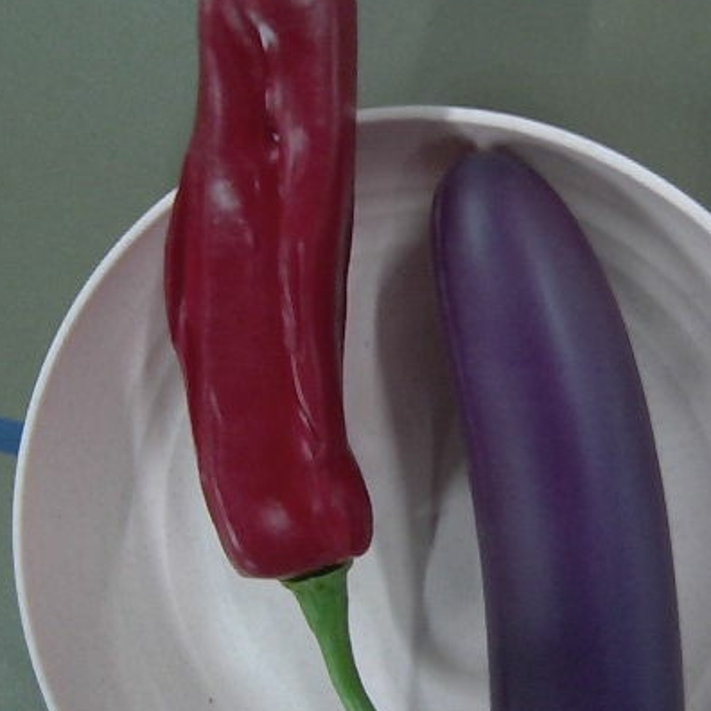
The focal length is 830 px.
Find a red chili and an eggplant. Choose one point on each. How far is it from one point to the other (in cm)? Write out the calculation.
Red chili: at (263, 203), depth ≈ 16.0 cm
Eggplant: at (579, 580), depth ≈ 15.7 cm
Offset across the image ≈ 9.4 cm
Depth offset = 16.0 - 15.7 = 0.3 cm
Straight-line distance = √(offset across the image² + depth offset²) = √(9.4² + 0.3²) = 9.4 cm
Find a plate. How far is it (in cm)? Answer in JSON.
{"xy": [180, 667], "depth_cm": 22.1}
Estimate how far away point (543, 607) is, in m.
0.159
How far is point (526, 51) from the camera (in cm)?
20.0
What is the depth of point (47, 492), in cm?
21.0
